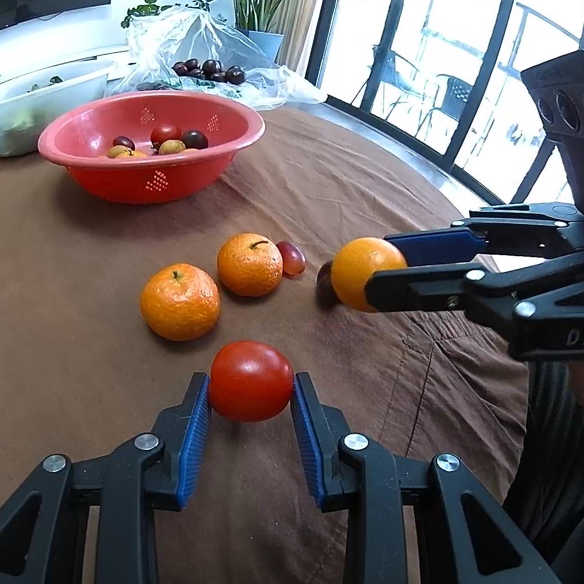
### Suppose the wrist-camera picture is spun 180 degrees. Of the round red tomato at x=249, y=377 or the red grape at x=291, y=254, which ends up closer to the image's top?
the round red tomato

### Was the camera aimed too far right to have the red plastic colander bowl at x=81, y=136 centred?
yes

